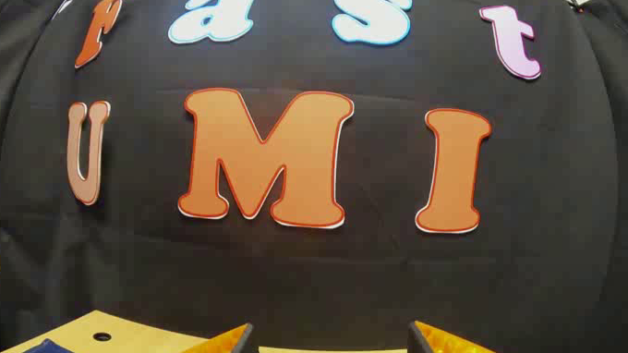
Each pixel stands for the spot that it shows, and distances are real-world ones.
Input: how far the point at [275, 67] from the point at [150, 100]
Output: I get 30.5 cm.
Input: please estimate depth for the point at [275, 67]
Output: It's roughly 60.0 cm from the lens.
Input: Please report the distance between the lens and the point at [150, 100].
Output: About 59.7 cm.
Input: How far does the point at [320, 104] lie from the point of view of this shot?
Output: Estimated at 59.5 cm.
Input: More than 120 cm between the camera and the point at [127, 280]?
Output: no
Input: Give me the direct distance from the point at [127, 280] to the point at [337, 268].
Output: Best guess: 54.7 cm.
Input: i need the depth for the point at [179, 30]
Output: Estimated at 60.1 cm.
Input: Tell me the distance between the point at [320, 104] and the point at [179, 30].
Output: Somewhere around 42.9 cm.
